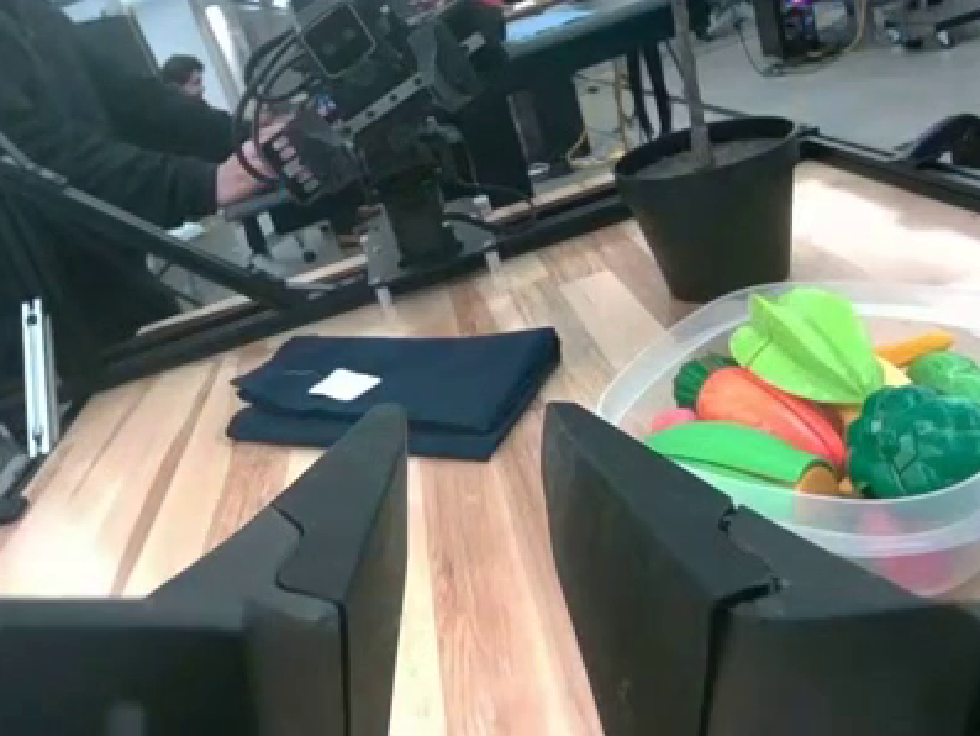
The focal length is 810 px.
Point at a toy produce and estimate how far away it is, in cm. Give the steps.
Pixel: (921, 435)
Edge pixels: (916, 385), (927, 491)
Size in pixels = √((927 − 916)² + (491 − 385)²) = 107 px
Real size ≈ 3.8 cm
Distance = focal length × real size / size in pixels = 810 × 3.8 / 107 = 28.8 cm
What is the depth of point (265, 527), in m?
0.07
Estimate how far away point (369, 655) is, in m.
0.07
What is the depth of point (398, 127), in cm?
59.5
